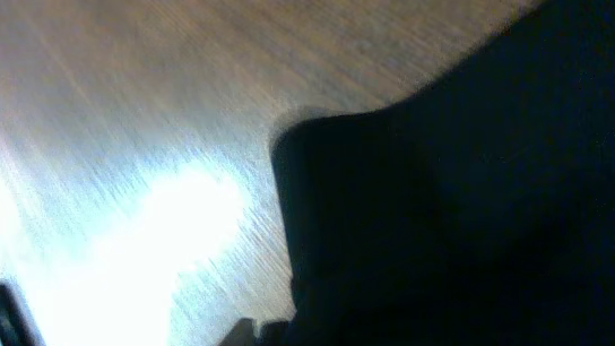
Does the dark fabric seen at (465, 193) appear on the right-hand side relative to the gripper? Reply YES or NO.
YES.
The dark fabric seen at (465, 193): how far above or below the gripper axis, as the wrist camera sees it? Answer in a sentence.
Seen from the wrist camera, the dark fabric seen at (465, 193) sits off the gripper axis vertically, at 1.7 cm up.
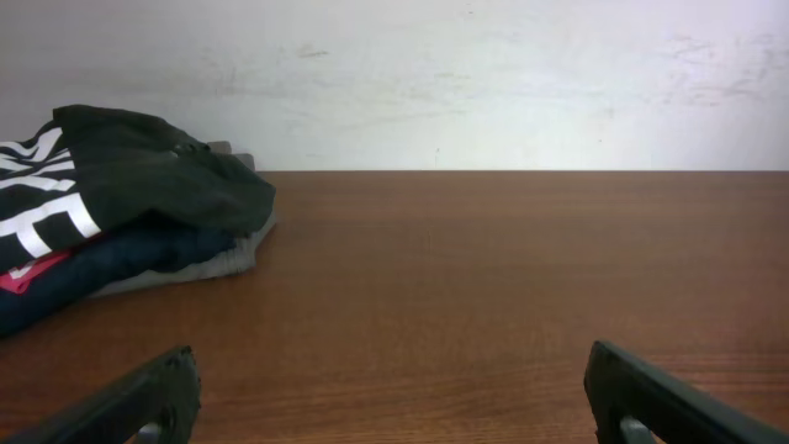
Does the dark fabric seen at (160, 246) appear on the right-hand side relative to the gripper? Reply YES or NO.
NO.
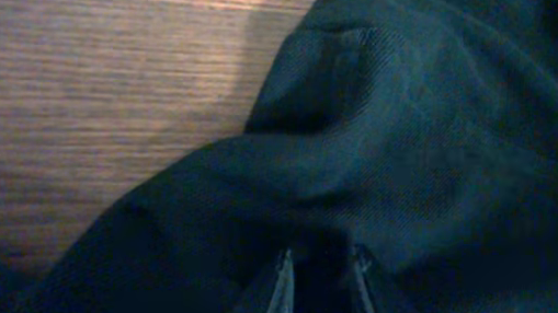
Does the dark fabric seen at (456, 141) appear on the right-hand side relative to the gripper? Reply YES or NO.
YES.
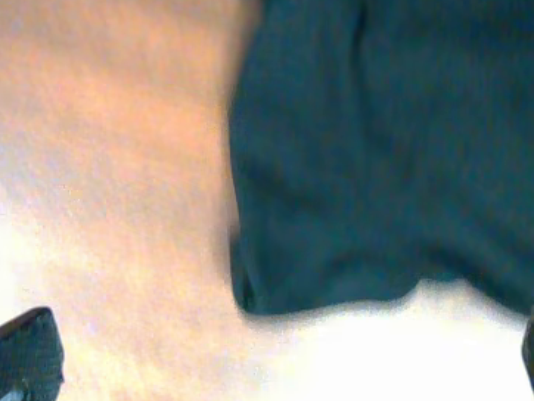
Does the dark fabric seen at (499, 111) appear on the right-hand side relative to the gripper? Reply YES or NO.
YES.
